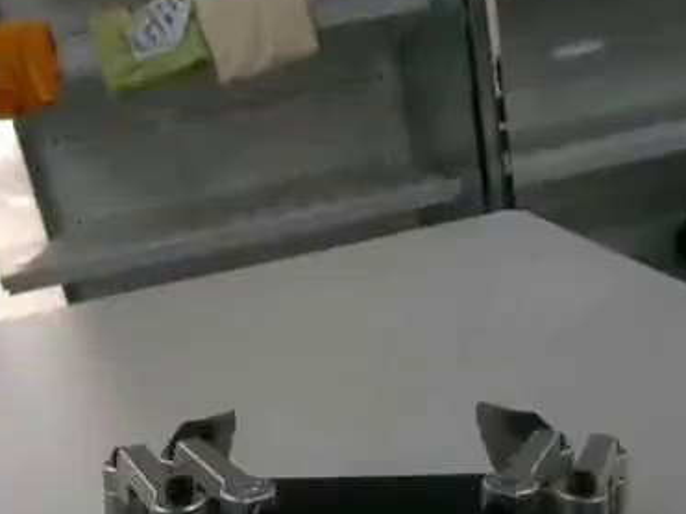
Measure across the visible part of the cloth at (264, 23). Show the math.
True span ≈ 18.3 cm
Edges: (208, 40), (308, 11)
Apparent span = sqrt((308 - 208)^2 + (40 - 11)^2) = 104 px
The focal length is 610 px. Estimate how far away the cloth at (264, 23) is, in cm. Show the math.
Distance from the camera = focal length * true span / apparent span = 610 * 18.3 / 104 = 107.3 cm
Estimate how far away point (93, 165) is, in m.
1.469
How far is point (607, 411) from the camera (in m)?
0.286
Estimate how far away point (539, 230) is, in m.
0.582
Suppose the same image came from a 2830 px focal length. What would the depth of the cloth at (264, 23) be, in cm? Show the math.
Distance from the camera = focal length * true span / apparent span = 2830 * 18.3 / 104 = 498.0 cm
